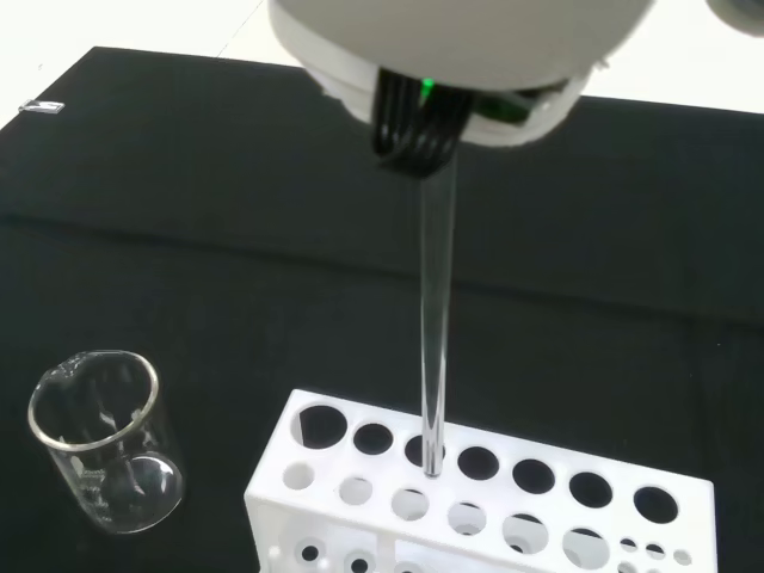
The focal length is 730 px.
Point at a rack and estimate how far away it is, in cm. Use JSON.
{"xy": [478, 507], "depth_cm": 37.6}
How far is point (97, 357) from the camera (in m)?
0.43
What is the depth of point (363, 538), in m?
0.40
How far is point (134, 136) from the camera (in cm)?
76.9
